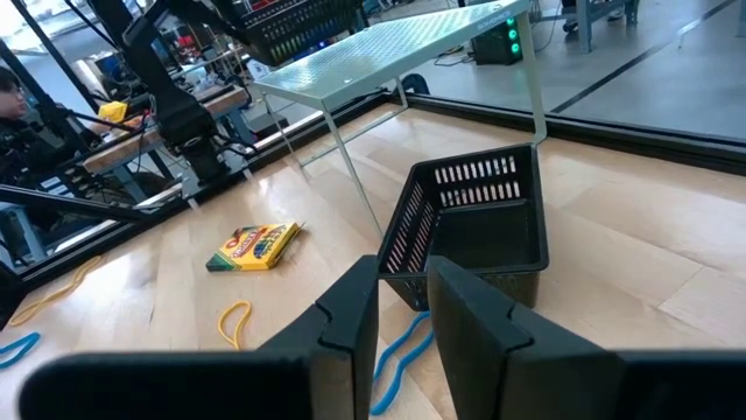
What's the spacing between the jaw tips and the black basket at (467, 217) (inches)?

About 10.4 in

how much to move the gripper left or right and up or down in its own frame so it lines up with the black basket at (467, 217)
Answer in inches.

Right by 3.2 in, then down by 3.1 in

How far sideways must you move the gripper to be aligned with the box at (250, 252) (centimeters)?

Left by 15.2 cm

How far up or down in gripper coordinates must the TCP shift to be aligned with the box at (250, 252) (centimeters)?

Down by 14.6 cm

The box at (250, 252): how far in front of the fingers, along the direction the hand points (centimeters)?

About 29.6 cm

